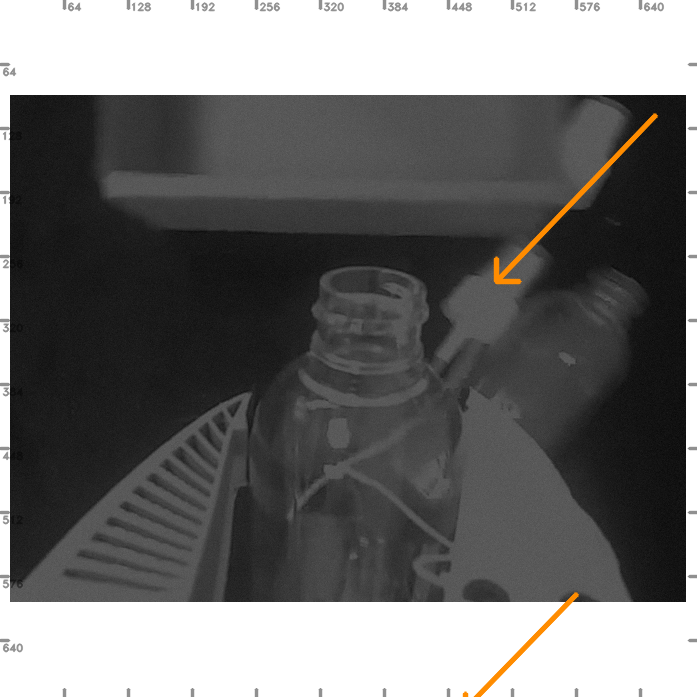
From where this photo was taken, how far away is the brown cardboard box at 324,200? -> Around 19.1 centimeters.
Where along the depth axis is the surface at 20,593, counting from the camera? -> Around 7.3 centimeters.
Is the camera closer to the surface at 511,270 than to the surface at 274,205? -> No.
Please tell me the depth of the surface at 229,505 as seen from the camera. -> Around 10.5 centimeters.
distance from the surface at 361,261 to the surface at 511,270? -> Around 6.3 centimeters.
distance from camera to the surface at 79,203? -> Around 24.8 centimeters.
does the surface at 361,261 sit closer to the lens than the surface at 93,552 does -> No.
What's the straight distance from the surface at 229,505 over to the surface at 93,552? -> Around 2.6 centimeters.
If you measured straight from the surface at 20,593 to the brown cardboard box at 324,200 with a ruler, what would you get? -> Around 14.8 centimeters.
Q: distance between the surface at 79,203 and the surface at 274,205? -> Around 10.5 centimeters.
